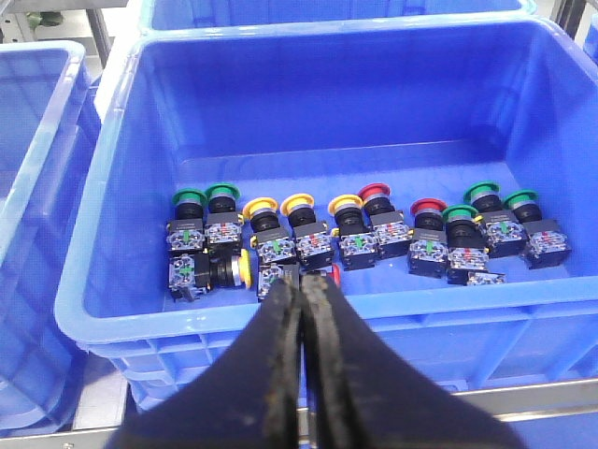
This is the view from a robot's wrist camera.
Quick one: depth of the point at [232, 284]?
42.7 centimeters
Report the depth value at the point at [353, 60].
47.8 centimeters
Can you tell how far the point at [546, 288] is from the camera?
26.4 centimeters
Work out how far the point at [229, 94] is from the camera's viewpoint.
49.5 centimeters
